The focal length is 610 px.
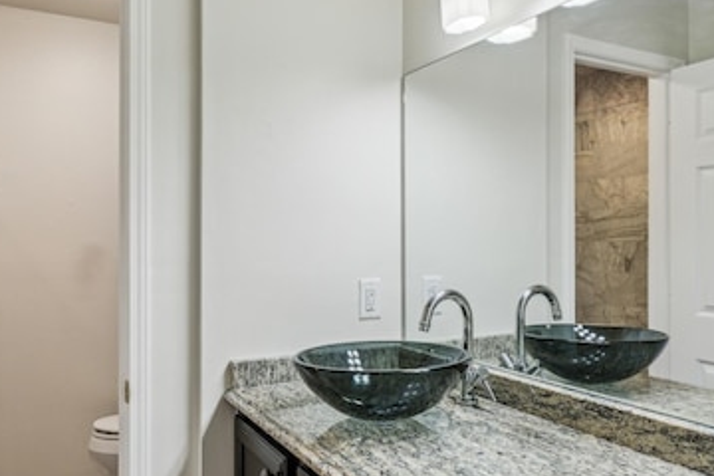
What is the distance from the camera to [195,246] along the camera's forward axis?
5.48 feet

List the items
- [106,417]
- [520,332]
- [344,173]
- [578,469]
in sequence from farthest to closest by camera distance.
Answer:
1. [106,417]
2. [344,173]
3. [520,332]
4. [578,469]

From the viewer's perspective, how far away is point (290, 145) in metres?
1.78

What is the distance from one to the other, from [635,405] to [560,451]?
0.18 m

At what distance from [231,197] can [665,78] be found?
1.09 metres

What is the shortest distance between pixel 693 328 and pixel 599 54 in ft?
2.10

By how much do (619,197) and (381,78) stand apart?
86 centimetres

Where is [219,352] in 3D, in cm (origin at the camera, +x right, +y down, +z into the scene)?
(-38, 31, 167)

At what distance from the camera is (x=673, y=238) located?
1.25 m

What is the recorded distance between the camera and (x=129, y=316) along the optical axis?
5.22 feet

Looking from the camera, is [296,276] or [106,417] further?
[106,417]

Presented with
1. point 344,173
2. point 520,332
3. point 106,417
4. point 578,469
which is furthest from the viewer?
point 106,417

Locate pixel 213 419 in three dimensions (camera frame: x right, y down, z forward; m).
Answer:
(-0.40, 0.50, 1.67)

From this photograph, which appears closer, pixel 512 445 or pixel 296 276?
pixel 512 445

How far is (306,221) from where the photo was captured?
1.80m

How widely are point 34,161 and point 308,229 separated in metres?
1.89

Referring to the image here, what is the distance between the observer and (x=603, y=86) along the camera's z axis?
1422 mm

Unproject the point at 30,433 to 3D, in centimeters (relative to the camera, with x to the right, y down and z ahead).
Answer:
(-160, 96, 297)

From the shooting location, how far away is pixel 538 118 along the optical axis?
1631mm

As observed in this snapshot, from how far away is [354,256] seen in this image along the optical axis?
6.19 feet

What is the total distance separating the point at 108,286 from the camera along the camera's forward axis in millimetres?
3151

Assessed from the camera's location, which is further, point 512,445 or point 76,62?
point 76,62

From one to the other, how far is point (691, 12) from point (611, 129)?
29 cm
